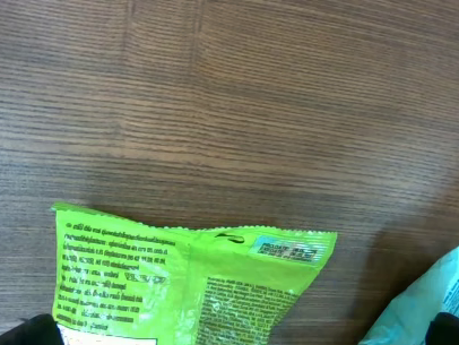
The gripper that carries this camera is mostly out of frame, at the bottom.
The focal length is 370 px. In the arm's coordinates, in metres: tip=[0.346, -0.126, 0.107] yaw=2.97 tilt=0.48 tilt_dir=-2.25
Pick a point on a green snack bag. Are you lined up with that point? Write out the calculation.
Green snack bag: at (175, 295)
Going straight down, the gripper lands at: (199, 264)
Offset right in the picture ≈ -0.012 m
Offset up in the picture ≈ -0.014 m
Picture right, in the arm's axes = (cos(yaw), sin(yaw)) = (cos(2.97), sin(2.97)) = (-0.985, 0.171)
Picture up, in the arm's axes = (-sin(yaw), cos(yaw)) = (-0.171, -0.985)
Move = offset right × picture right + offset up × picture up = -0.012 × (-0.985, 0.171) + (-0.014) × (-0.171, -0.985) = (0.014, 0.012) m
Target = tip + move = (0.346, -0.126) + (0.014, 0.012) = (0.360, -0.114) m
Distance to move = √(0.014² + 0.012²) = 0.018 m
Lined up (within 0.02 m)? 0.018 < 0.02, so yes
